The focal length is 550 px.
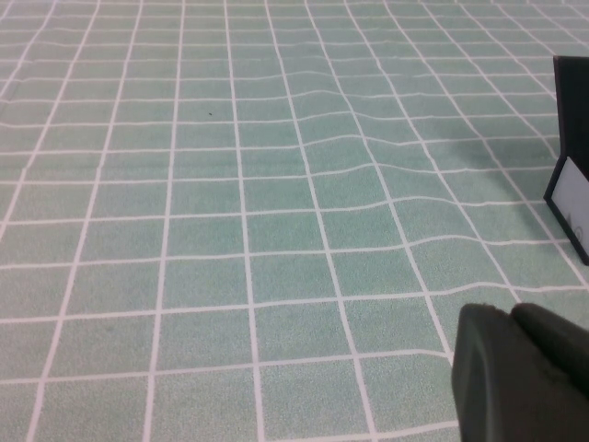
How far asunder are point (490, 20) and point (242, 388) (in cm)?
51.3

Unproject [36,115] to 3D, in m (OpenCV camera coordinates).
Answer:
(-0.203, -0.090, 0.447)

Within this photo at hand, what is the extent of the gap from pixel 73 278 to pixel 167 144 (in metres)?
0.143

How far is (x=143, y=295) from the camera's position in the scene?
30.5 cm

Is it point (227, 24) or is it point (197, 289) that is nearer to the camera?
point (197, 289)

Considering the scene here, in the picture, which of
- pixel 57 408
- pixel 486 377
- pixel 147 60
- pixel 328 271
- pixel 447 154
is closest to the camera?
pixel 486 377

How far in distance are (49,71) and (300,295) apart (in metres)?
0.348

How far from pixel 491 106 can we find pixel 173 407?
35.9 centimetres

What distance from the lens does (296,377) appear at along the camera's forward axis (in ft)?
0.877

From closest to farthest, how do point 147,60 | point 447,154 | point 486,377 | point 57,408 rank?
1. point 486,377
2. point 57,408
3. point 447,154
4. point 147,60

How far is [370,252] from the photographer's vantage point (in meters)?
0.333

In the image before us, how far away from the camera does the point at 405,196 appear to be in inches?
14.77

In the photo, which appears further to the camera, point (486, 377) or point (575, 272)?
point (575, 272)

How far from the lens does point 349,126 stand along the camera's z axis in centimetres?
44.2

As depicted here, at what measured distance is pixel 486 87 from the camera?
49.4 cm

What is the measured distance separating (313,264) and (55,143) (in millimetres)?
227

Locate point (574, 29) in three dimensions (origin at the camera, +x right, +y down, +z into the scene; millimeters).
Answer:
(299, -210, 590)

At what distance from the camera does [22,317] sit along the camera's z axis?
292mm

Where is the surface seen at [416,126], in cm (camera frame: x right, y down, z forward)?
(10.0, -8.1, 44.3)

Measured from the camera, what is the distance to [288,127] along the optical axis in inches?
17.31

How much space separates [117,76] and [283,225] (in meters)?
0.252

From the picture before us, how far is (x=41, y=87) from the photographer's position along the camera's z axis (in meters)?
0.482

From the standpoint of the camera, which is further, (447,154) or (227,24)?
(227,24)
